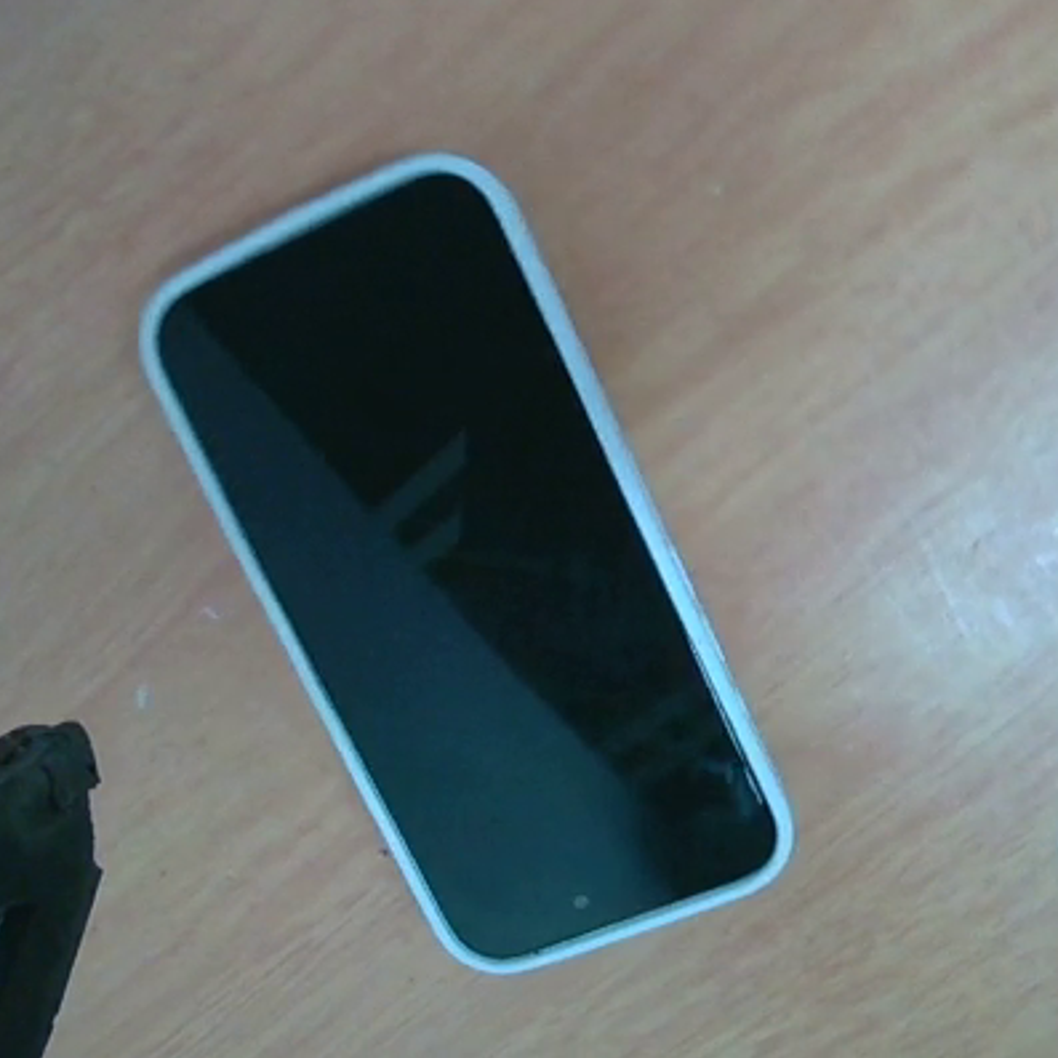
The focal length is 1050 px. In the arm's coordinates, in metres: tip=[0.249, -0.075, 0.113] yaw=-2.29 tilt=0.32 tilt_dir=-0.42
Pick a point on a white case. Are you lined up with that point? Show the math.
White case: pixel (435, 163)
Going straight down, the gripper lands at: (640, 531)
Offset right in the picture ≈ -0.036 m
Offset up in the picture ≈ 0.065 m
Picture right, in the arm's axes = (cos(yaw), sin(yaw)) = (cos(-2.29), sin(-2.29)) = (-0.659, -0.752)
Picture up, in the arm's axes = (-sin(yaw), cos(yaw)) = (0.752, -0.659)
Move = offset right × picture right + offset up × picture up = -0.036 × (-0.659, -0.752) + 0.065 × (0.752, -0.659) = (0.073, -0.016) m
New position = tip + move = (0.249, -0.075) + (0.073, -0.016) = (0.322, -0.091) m
Distance to move = √(0.073² + (-0.016)²) = 0.075 m
Lined up (within 0.02 m)? 0.075 ≥ 0.02, so no
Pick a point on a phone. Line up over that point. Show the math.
Phone: pixel (369, 371)
Going straight down, the gripper lands at: (640, 531)
Offset right in the picture ≈ -0.049 m
Offset up in the picture ≈ 0.029 m
Picture right, in the arm's axes = (cos(yaw), sin(yaw)) = (cos(-2.29), sin(-2.29)) = (-0.659, -0.752)
Picture up, in the arm's axes = (-sin(yaw), cos(yaw)) = (0.752, -0.659)
Move = offset right × picture right + offset up × picture up = -0.049 × (-0.659, -0.752) + 0.029 × (0.752, -0.659) = (0.054, 0.018) m
New position = tip + move = (0.249, -0.075) + (0.054, 0.018) = (0.303, -0.057) m
Distance to move = √(0.054² + 0.018²) = 0.057 m
Lined up already (within 0.02 m)? 0.057 ≥ 0.02, so no
